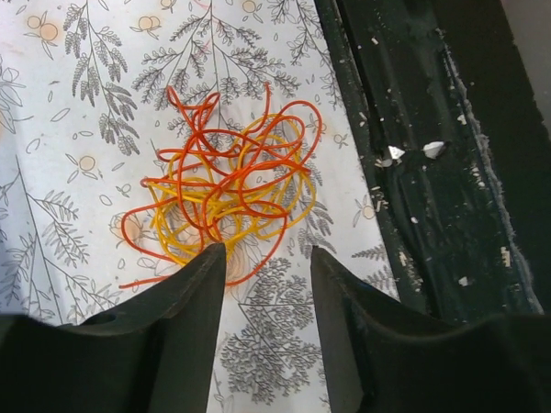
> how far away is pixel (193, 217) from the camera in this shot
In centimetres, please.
I'd say 22.0 centimetres.
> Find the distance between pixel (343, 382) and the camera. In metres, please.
Estimated at 0.078 metres.
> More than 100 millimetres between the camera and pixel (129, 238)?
yes
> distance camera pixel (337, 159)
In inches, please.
Roughly 9.3 inches.
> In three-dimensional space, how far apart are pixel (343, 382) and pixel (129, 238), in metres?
Best guess: 0.171 metres.
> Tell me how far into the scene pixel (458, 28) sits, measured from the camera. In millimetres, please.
261 millimetres, roughly.
